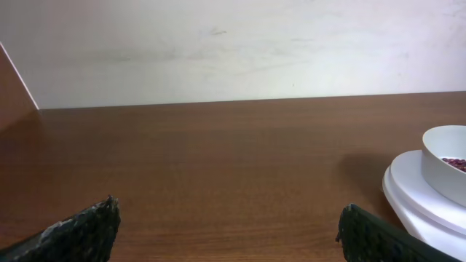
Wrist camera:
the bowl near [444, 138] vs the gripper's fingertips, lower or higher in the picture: higher
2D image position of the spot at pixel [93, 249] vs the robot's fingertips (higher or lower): lower
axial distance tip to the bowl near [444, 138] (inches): 7.7
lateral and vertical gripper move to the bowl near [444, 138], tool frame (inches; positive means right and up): 10.7, -2.7
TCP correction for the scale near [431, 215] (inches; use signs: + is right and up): 8.2, -4.5
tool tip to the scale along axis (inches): 4.4
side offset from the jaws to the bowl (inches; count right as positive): 10.7
